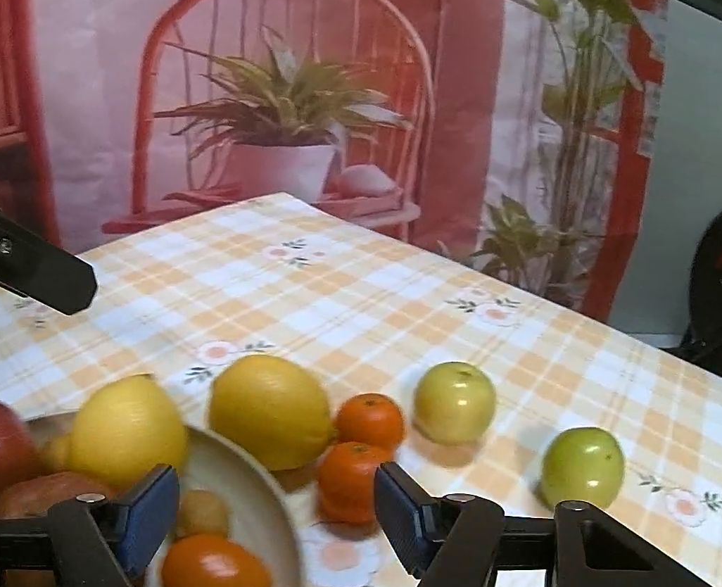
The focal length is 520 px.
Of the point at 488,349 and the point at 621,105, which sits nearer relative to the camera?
the point at 488,349

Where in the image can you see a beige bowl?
[262, 492]

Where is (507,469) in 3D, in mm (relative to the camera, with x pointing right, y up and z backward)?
(84, -95, -273)

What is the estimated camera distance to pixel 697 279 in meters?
1.26

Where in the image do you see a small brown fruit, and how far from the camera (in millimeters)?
(200,513), 192 millimeters

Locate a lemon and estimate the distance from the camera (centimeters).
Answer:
(129, 436), 19.4 centimeters

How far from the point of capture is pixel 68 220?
62.7cm

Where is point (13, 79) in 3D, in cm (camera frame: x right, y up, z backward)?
(-42.0, 28.7, -51.6)

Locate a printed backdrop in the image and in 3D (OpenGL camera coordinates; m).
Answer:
(273,70), at (-0.105, 0.295, -0.638)

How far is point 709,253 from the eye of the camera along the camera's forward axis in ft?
3.96

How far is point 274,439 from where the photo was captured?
0.23 m

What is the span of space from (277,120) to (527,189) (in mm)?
431

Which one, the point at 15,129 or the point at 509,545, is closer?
the point at 509,545

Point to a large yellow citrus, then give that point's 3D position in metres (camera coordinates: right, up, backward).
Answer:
[269,411], at (-0.042, -0.054, -0.236)

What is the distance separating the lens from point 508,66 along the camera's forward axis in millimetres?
739

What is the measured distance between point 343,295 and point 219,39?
0.40 metres

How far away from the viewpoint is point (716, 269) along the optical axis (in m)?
1.18

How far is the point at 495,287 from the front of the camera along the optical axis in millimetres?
487

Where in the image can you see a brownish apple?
[48, 492]

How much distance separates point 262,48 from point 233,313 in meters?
0.40

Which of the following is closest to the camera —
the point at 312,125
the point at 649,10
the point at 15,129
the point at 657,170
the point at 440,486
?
the point at 440,486

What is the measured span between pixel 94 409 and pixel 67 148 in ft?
1.73

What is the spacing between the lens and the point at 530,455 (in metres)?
0.28
